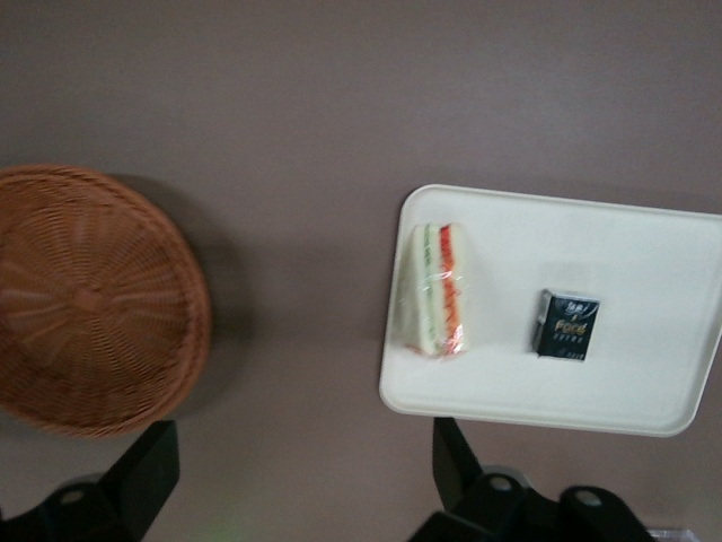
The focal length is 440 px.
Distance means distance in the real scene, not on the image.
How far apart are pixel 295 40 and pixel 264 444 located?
46.1cm

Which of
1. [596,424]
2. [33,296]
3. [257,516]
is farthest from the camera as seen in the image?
[257,516]

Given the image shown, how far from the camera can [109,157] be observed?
1.526ft

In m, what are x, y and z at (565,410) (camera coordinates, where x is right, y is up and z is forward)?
(0.243, -0.161, 0.524)

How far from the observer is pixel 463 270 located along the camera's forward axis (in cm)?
48.5

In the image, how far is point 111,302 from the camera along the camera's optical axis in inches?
19.30

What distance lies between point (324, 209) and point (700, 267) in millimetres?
420

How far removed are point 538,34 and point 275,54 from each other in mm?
264

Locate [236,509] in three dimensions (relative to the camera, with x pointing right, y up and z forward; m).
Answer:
(-0.166, -0.302, 0.565)

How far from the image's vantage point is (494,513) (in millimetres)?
94

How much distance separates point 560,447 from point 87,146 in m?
0.65

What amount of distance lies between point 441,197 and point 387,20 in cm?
18.3

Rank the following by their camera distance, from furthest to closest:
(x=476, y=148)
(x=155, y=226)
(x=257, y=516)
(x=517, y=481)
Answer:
1. (x=257, y=516)
2. (x=476, y=148)
3. (x=155, y=226)
4. (x=517, y=481)

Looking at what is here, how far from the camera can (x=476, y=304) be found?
0.49 metres

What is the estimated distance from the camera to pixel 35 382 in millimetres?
494

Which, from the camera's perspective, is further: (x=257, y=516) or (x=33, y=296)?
(x=257, y=516)

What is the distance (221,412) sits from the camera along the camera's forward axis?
533 millimetres

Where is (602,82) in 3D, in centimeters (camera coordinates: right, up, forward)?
(24.3, 19.7, 44.2)

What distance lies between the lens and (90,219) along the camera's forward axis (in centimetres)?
46.9

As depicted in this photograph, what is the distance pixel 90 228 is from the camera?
47.1cm

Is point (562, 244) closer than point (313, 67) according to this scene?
No

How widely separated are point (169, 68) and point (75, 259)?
23.1cm
